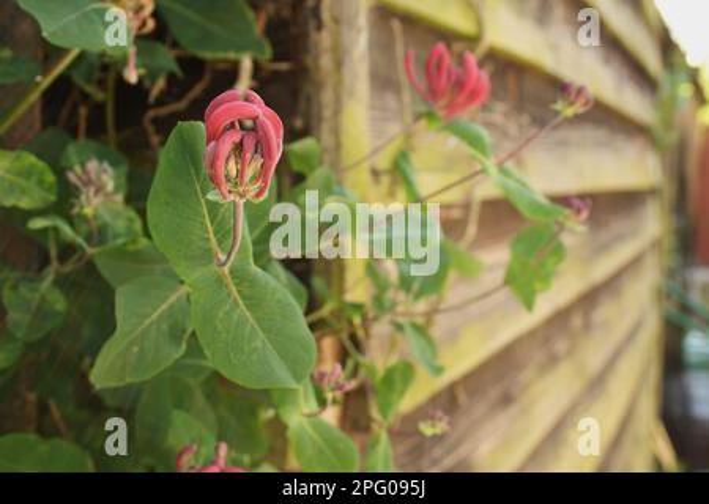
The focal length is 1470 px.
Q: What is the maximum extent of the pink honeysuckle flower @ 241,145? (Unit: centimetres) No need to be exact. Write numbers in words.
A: four centimetres
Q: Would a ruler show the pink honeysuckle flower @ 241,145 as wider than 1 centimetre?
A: yes
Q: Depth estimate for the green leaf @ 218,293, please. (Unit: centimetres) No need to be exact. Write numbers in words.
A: fifty-three centimetres
